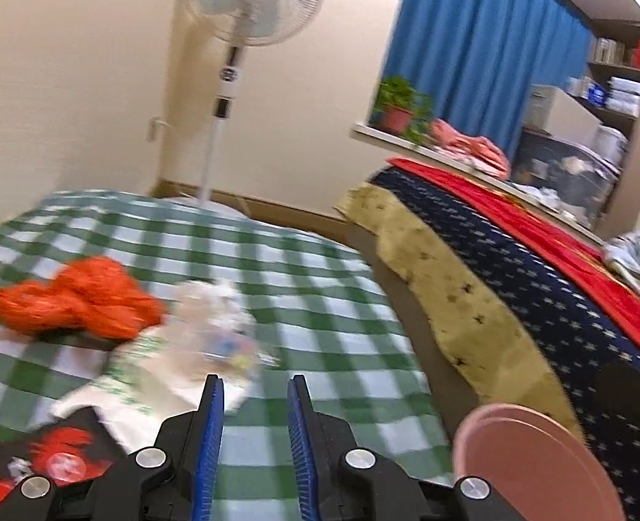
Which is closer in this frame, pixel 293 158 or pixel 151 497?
pixel 151 497

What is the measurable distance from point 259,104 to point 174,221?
1.074 m

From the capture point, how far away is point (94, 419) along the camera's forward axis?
17.4 centimetres

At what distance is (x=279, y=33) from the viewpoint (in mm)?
1079

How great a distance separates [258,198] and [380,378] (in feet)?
4.391

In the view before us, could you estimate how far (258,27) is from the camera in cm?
105.8

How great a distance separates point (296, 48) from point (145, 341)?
139.8 centimetres

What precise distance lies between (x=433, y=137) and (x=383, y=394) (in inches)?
71.98

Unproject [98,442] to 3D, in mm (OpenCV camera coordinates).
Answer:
(-118, 99, 165)

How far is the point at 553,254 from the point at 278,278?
45.3cm

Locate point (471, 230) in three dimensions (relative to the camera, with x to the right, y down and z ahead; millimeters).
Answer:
(286, -59, 678)

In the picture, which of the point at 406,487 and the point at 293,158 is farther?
the point at 293,158

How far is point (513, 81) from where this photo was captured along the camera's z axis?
214.0 cm

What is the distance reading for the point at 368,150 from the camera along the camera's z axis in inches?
62.60

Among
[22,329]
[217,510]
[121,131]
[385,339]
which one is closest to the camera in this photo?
[217,510]

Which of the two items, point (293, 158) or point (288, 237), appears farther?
point (293, 158)

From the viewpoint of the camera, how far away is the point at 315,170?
5.159ft

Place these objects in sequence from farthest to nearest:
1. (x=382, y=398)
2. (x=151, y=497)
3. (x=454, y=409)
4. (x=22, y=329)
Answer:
1. (x=454, y=409)
2. (x=382, y=398)
3. (x=22, y=329)
4. (x=151, y=497)

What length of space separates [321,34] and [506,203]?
0.930 meters

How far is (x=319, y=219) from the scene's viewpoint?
1.654 metres

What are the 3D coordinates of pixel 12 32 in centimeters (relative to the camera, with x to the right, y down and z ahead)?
(-30.3, -25.4, 24.7)

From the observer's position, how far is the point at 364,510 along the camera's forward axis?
0.064m

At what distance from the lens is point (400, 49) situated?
1976 mm
